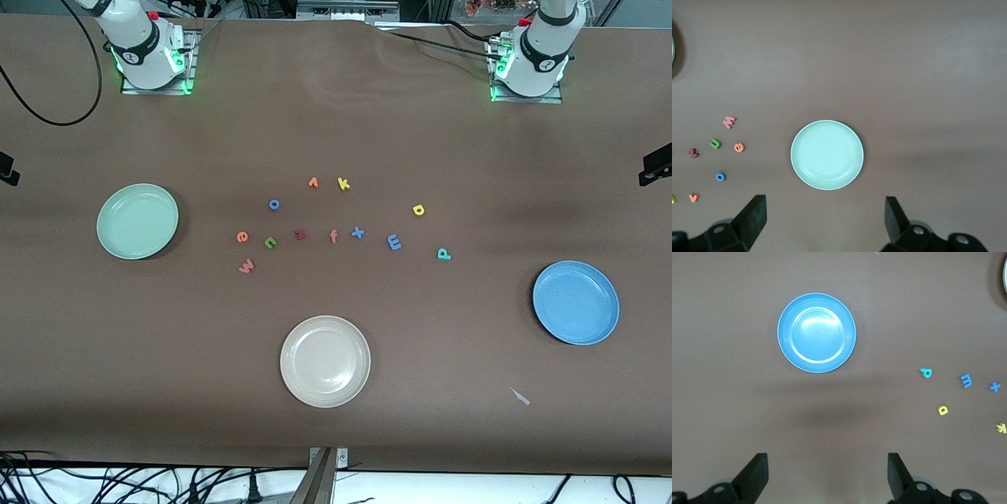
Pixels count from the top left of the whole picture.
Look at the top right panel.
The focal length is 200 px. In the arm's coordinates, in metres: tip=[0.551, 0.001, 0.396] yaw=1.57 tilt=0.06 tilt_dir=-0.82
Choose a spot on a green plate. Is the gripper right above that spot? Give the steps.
Green plate: pixel (827, 154)
Where the gripper would land: (841, 126)
Offset right in the picture ≈ -0.041 m
Offset up in the picture ≈ -0.081 m
Picture right, in the arm's axes = (cos(yaw), sin(yaw)) = (cos(1.57), sin(1.57)) = (0.001, 1.000)
Picture up, in the arm's axes = (-sin(yaw), cos(yaw)) = (-1.000, 0.001)
Move = offset right * picture right + offset up * picture up = -0.041 * (0.001, 1.000) + (-0.081) * (-1.000, 0.001) = (0.081, -0.041) m
Target = tip + move = (0.551, 0.001) + (0.081, -0.041) = (0.632, -0.040) m
Length of the move = sqrt(0.081^2 + (-0.041)^2) = 0.091 m
Lined up (within 0.02 m)? 0.091 >= 0.02, so no
